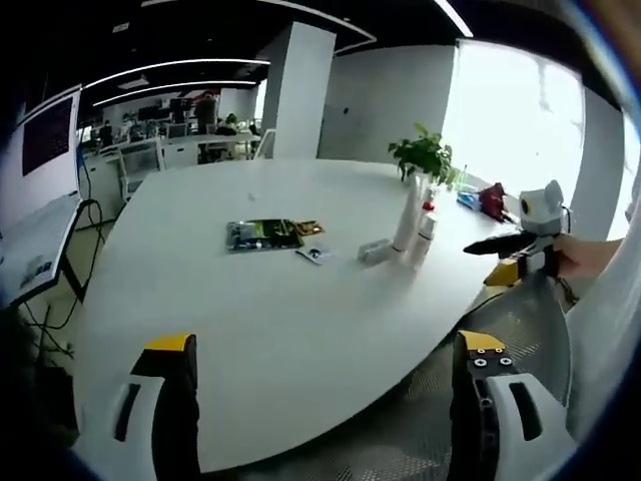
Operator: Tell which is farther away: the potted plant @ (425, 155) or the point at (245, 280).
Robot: The potted plant @ (425, 155)
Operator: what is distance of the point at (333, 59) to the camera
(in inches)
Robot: About 120.7in
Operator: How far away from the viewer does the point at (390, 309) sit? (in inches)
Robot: About 12.4in
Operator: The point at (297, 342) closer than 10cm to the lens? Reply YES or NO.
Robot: NO
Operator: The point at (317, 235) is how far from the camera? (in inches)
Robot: About 18.8in
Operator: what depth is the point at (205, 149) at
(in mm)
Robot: About 3349mm
